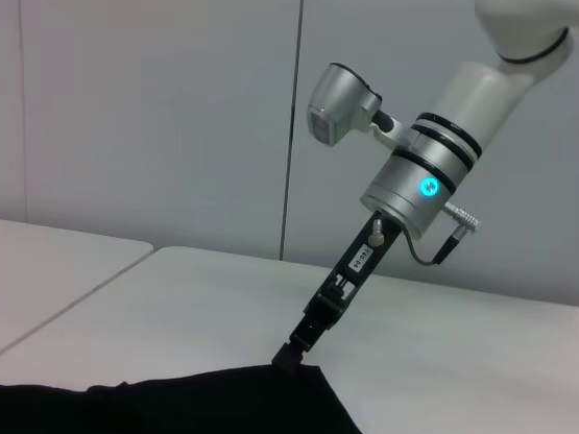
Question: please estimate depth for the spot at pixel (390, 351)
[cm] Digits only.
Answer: 59.6

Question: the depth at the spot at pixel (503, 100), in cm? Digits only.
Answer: 46.4

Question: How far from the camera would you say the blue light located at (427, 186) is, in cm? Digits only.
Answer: 45.3

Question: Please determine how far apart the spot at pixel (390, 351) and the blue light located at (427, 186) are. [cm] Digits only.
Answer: 20.5

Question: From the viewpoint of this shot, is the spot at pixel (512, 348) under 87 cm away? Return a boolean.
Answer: true

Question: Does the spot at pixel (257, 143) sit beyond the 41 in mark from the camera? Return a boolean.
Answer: false

